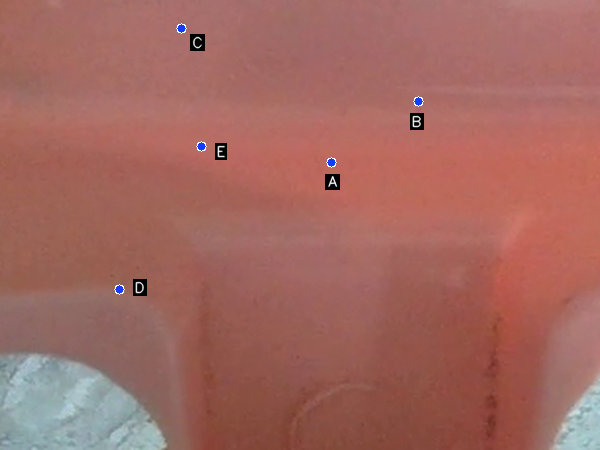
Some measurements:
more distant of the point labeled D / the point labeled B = the point labeled B
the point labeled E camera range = 0.069 m
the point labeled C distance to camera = 0.074 m
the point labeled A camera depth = 0.066 m
